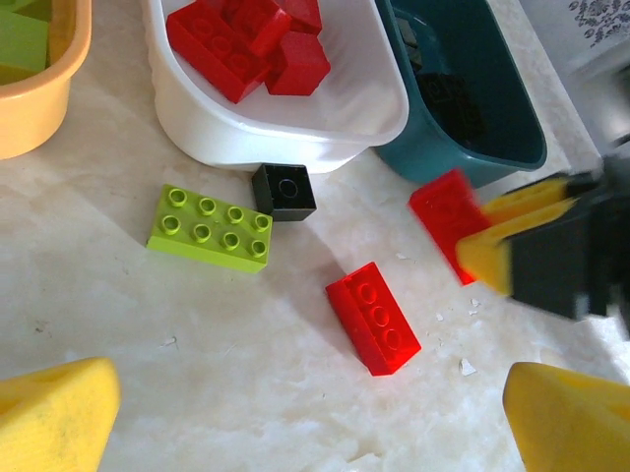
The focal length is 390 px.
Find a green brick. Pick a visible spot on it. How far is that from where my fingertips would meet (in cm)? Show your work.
Where the fingertips would meet: pixel (311, 380), depth ≈ 9.4 cm
Green brick: pixel (202, 228), depth ≈ 20.5 cm
Forward = object depth − fingertip depth = 20.5 − 9.4 = 11.1 cm
Right of the fingertips ≈ -5.7 cm
Down from the fingertips ≈ -4.0 cm
Distance = √(forward² + right² + down²) = √(11.1² + (-5.7)² + (-4.0)²) = 13.1 cm
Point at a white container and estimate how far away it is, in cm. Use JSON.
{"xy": [357, 110], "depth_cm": 29.2}
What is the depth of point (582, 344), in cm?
37.7
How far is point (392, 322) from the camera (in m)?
0.242
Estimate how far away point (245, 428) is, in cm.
19.9
